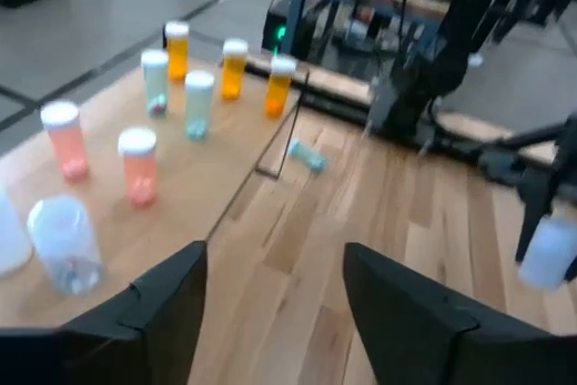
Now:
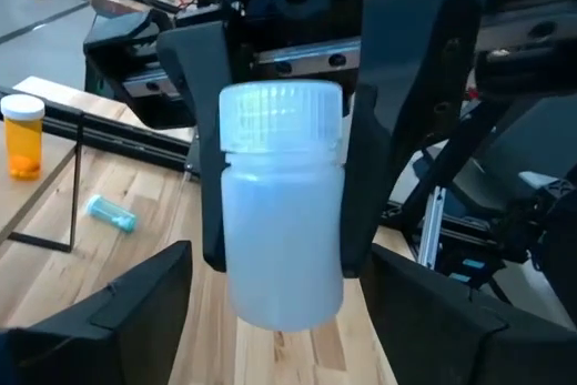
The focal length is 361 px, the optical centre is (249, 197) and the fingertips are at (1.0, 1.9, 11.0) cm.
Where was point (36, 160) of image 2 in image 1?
[282, 105]
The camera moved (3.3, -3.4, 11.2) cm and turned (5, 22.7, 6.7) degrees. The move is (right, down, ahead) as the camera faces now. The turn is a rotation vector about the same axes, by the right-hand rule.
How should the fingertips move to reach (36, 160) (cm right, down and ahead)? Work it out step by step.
Same point in image 1: (282, 105)
Lens distortion: small
Without the rotation = (282, 105) rotated by (-5, -22.7, -6.7) degrees = (127, 140)
Disparity in x = 127 - 36 = 91 px
Pixels from centre = 127 - 249 = -122 px
Depth = (focal length × move right - pixels from centre × move ahead) / disparity = (361 × 3.3 - (-122) × 11.2) / 91 = (1191.3 - (-1366.4)) / 91 = 2557.7 / 91 = 28.1 cm
Right of the camera ≈ -16.8 cm
Down from the camera ≈ -2.9 cm
From the fingertips = (right, down, depth) - fingertips = (-16.8, -2.9, 28.1) - (1.0, 1.9, 11.0) = (-17.8, -4.8, 17.1) cm
Is that point where the fingertips would close? no
